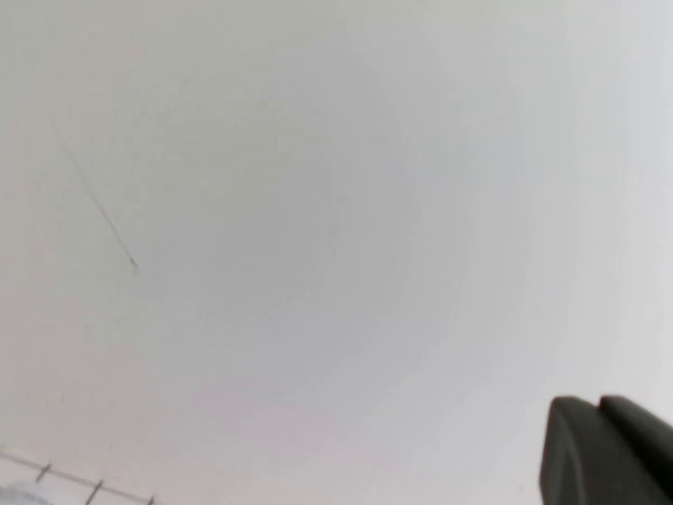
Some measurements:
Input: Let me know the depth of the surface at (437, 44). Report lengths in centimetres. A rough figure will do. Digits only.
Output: 52
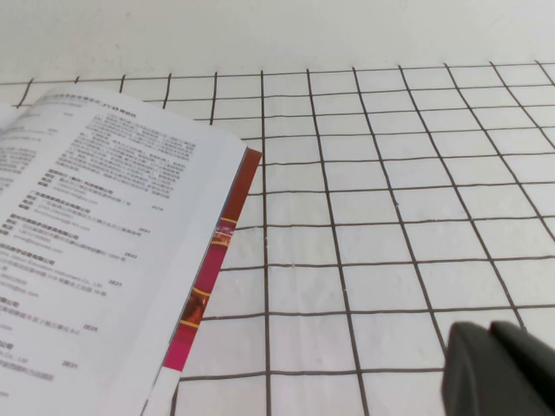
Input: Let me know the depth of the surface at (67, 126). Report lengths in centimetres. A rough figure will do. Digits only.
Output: 39
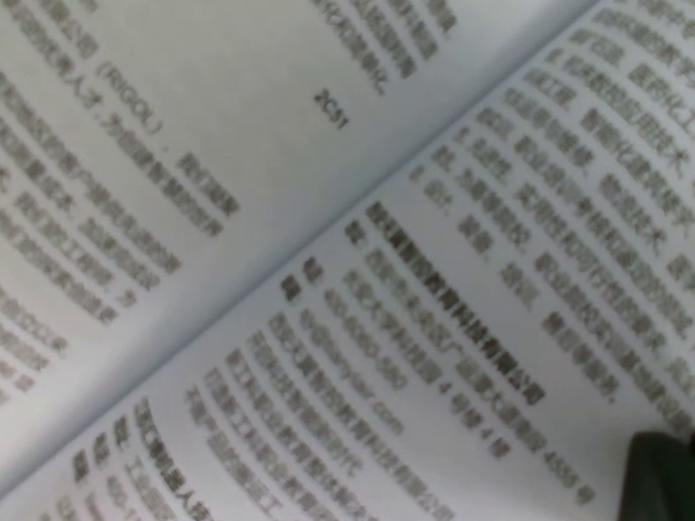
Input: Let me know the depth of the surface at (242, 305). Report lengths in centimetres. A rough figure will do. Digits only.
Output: 13
